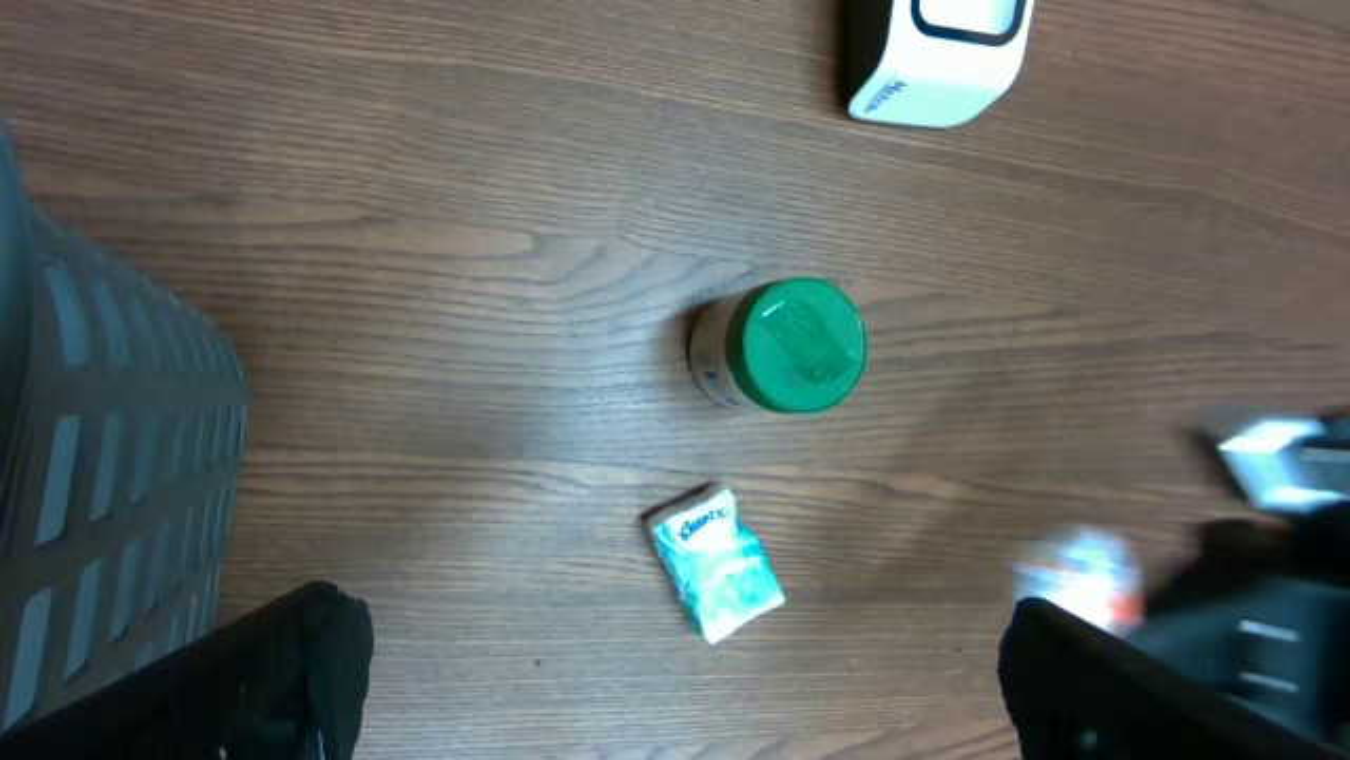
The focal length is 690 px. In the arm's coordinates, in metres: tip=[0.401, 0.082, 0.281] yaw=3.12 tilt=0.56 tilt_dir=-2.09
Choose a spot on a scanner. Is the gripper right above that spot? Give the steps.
Scanner: pixel (935, 60)
Spot straight below the gripper: (522, 455)
Gap right in the picture ≈ 0.214 m
Gap up in the picture ≈ 0.220 m
Picture right, in the arm's axes = (cos(yaw), sin(yaw)) = (cos(3.12), sin(3.12)) = (-1.000, 0.022)
Picture up, in the arm's axes = (-sin(yaw), cos(yaw)) = (-0.022, -1.000)
Move = gap right × picture right + gap up × picture up = 0.214 × (-1.000, 0.022) + 0.220 × (-0.022, -1.000) = (-0.219, -0.215) m
Goal = tip + move = (0.401, 0.082) + (-0.219, -0.215) = (0.182, -0.133) m
Distance to move = √((-0.219)² + (-0.215)²) = 0.307 m
Lined up (within 0.02 m)? 0.307 ≥ 0.02, so no
